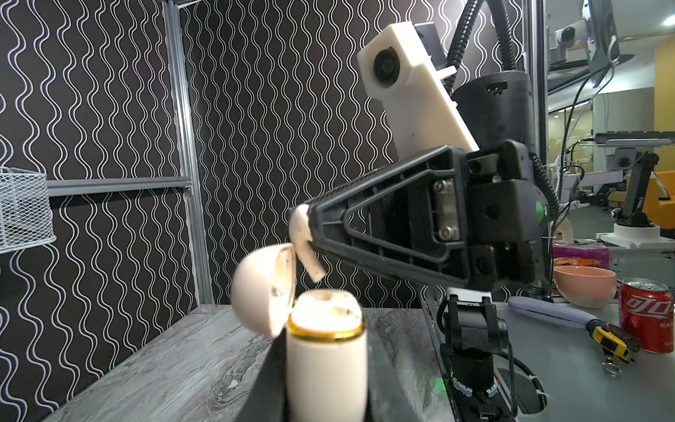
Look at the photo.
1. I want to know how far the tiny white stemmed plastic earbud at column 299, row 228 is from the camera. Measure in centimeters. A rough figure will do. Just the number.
11
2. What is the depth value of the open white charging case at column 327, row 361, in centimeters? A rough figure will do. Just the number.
6
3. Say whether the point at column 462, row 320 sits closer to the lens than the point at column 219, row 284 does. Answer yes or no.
Yes
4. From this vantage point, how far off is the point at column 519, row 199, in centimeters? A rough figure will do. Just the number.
12
